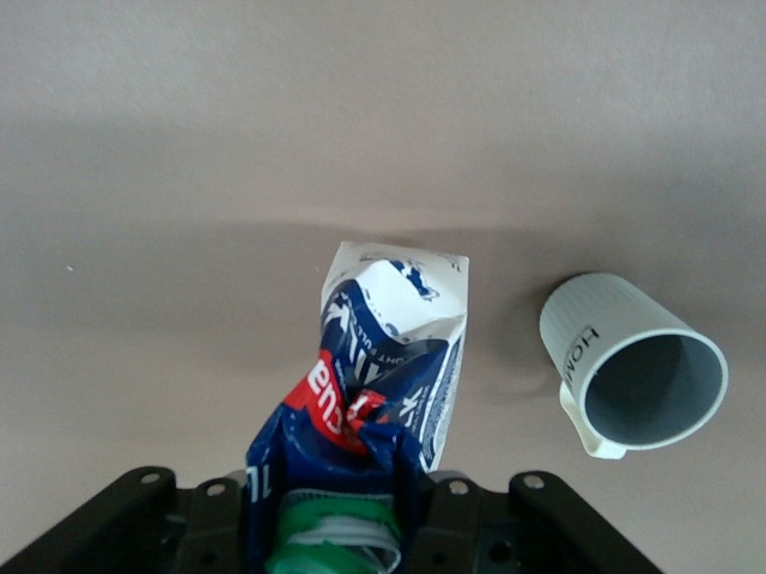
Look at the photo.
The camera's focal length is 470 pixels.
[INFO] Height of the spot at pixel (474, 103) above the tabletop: 0.0 cm
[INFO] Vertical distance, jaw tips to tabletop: 19.3 cm
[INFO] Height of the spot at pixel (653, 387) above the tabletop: 5.4 cm
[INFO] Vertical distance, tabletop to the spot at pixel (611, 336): 8.6 cm
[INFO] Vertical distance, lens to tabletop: 32.0 cm
